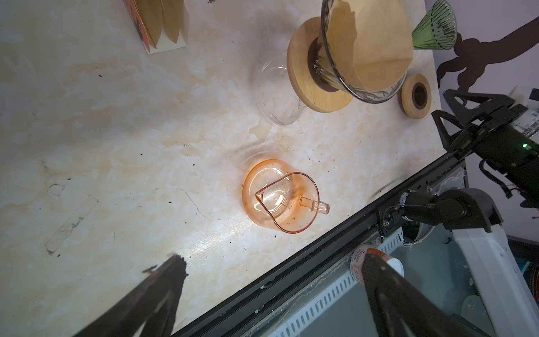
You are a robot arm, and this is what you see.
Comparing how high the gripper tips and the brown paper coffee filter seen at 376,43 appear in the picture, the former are lower.
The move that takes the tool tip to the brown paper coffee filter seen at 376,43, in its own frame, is 0.110 m to the right, 0.101 m up and 0.161 m forward.
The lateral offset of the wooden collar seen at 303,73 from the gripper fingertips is 0.036 m to the right.
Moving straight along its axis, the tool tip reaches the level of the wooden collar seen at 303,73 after 0.161 m.
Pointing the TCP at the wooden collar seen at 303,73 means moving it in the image up.
